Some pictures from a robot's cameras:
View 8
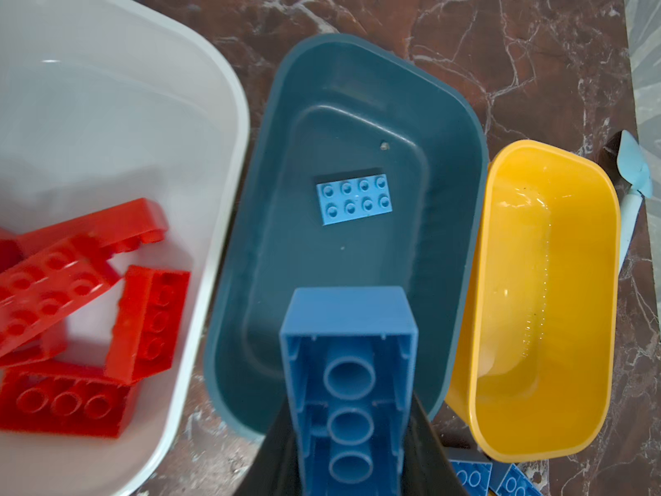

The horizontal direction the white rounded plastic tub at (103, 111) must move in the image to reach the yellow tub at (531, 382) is right.
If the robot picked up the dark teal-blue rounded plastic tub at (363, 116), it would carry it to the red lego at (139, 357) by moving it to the left in the frame.
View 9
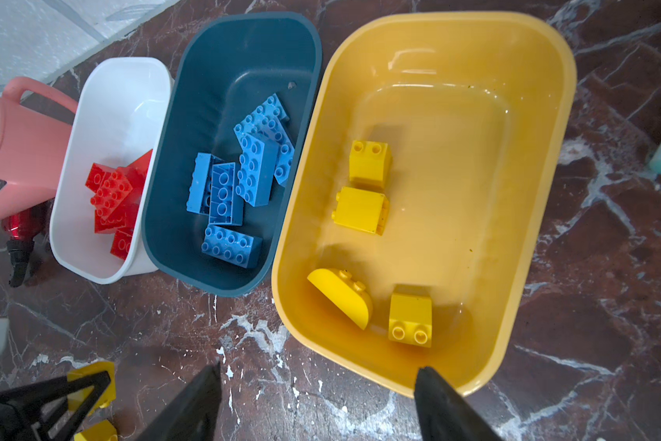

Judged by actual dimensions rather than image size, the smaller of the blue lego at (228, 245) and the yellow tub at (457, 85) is the blue lego.
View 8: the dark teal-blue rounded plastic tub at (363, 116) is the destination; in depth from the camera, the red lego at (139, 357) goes farther
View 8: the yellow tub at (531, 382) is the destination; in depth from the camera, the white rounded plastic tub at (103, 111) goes farther
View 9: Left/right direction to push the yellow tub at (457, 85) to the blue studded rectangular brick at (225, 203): left.
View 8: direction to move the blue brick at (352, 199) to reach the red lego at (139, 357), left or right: left
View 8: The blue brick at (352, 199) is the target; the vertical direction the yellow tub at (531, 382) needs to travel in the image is up.
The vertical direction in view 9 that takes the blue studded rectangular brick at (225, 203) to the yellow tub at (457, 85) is up.
